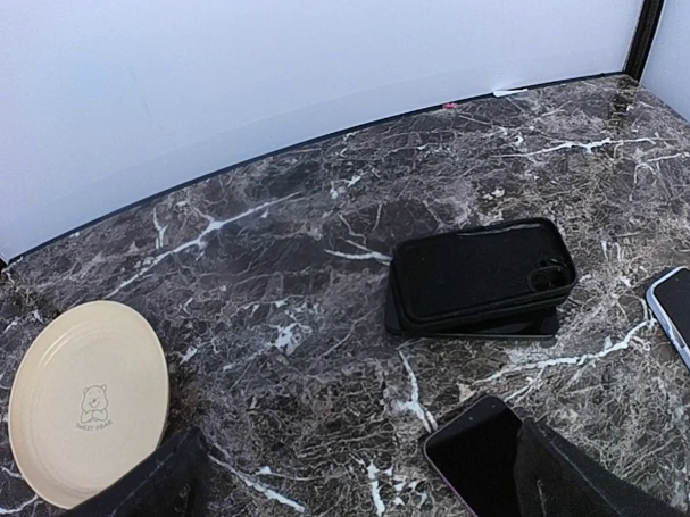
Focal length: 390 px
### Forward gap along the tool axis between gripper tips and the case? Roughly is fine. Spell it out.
Two hundred seven millimetres.

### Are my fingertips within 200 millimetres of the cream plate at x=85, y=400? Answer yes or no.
No.

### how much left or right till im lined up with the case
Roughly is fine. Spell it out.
Ninety-six millimetres right.

